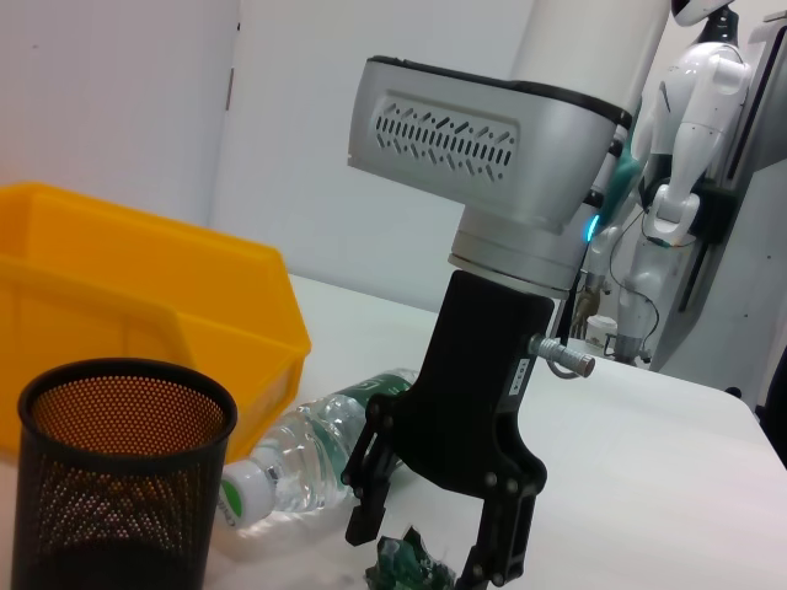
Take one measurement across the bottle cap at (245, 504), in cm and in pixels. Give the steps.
Physical size ≈ 3.2 cm
Endpoints: (242, 528), (252, 461)
Apparent size = √((252 − 242)² + (528 − 461)²) = 68 px
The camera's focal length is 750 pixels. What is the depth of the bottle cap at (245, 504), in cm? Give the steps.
Depth = focal length × physical size / apparent size = 750 × 3.2 / 68 = 35.3 cm
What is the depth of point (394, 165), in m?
0.285
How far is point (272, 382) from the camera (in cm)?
44.6
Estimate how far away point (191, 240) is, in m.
0.494
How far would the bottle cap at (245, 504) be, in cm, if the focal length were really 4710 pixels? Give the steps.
Depth = focal length × physical size / apparent size = 4710 × 3.2 / 68 = 221.6 cm
